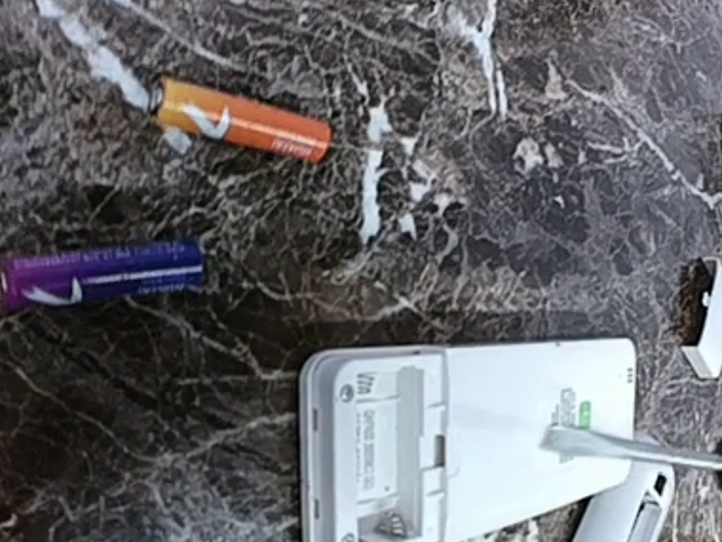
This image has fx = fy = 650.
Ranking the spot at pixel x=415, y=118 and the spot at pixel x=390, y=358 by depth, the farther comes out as the spot at pixel x=415, y=118.
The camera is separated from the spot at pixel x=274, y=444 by 6.0 inches.
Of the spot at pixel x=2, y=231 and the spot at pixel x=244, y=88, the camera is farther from the spot at pixel x=244, y=88.
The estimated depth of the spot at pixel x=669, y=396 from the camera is 11.0 inches.
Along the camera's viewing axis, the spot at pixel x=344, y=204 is 6.7 inches out.
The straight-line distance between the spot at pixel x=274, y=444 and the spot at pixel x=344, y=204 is 2.5 inches.
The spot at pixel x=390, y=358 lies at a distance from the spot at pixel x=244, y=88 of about 2.9 inches.
